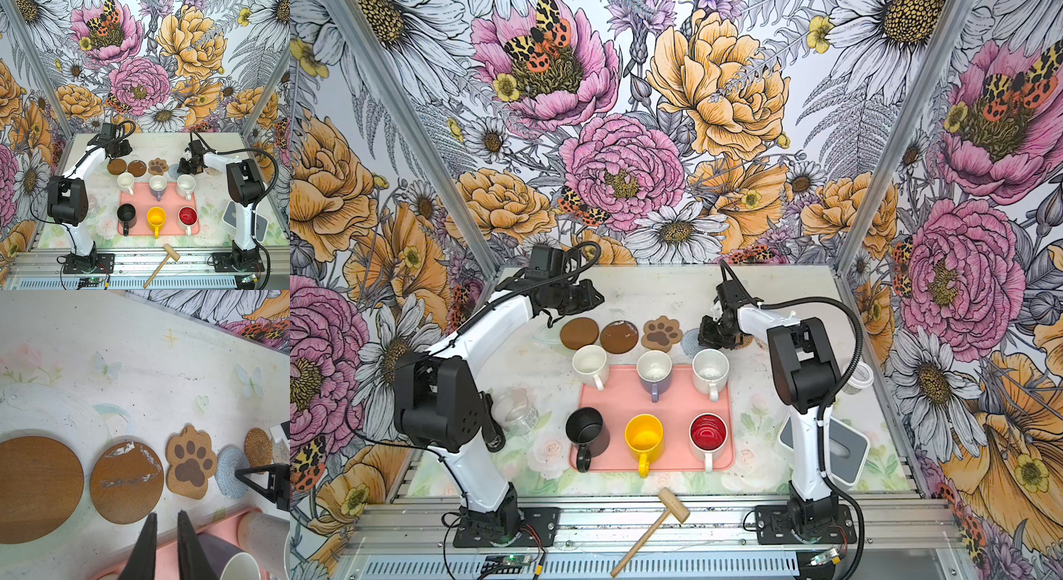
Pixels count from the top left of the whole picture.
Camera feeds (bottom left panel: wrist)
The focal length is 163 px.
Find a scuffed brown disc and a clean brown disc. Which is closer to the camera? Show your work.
Scuffed brown disc: at (127, 483), depth ≈ 23.9 cm
Clean brown disc: at (19, 488), depth ≈ 18.4 cm
Comparison: 18.4 < 23.9
Closer to the camera: clean brown disc
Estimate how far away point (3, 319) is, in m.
0.20
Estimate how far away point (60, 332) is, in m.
0.23
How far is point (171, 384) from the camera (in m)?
0.31
